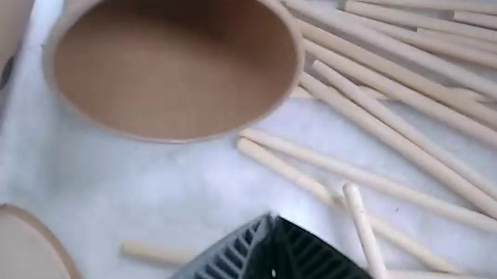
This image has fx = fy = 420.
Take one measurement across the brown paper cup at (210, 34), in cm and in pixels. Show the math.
Actual size ≈ 5.9 cm
Edge pixels: (51, 34), (298, 34)
Apparent size = 298 - 51 = 247 px
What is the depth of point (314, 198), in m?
0.148
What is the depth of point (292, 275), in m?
0.108
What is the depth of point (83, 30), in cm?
12.5
